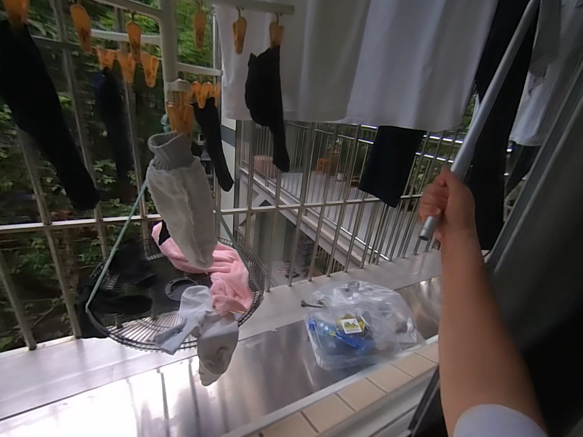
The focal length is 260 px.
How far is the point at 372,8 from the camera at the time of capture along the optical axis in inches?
25.75

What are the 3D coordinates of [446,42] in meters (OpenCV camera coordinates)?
(0.363, -0.412, 0.614)

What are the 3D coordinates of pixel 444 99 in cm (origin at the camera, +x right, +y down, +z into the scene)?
(37.2, -28.9, 63.9)

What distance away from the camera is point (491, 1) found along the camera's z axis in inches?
21.76

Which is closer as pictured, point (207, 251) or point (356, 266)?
point (207, 251)

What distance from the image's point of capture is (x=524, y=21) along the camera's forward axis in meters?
0.51

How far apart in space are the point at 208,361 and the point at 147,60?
1.943 ft

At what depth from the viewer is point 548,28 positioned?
2.023ft

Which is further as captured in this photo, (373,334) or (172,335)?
(373,334)

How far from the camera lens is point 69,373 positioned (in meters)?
0.82

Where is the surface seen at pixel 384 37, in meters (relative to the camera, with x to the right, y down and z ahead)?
(0.237, -0.460, 0.667)

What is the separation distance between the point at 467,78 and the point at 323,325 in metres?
0.83

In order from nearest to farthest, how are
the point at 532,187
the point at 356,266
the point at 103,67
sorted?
the point at 532,187, the point at 103,67, the point at 356,266

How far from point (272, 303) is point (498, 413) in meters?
0.98

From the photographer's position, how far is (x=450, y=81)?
0.63m

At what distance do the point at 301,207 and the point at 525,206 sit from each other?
813 millimetres

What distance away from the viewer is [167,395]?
1.03 metres

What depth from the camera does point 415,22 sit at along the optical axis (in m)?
0.63

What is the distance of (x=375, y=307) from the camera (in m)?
1.08

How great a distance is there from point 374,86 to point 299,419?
84.5cm

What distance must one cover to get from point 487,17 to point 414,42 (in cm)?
14.5

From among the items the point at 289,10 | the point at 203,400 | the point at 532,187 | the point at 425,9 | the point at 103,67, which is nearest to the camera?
the point at 532,187

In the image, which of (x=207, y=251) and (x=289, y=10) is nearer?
(x=207, y=251)
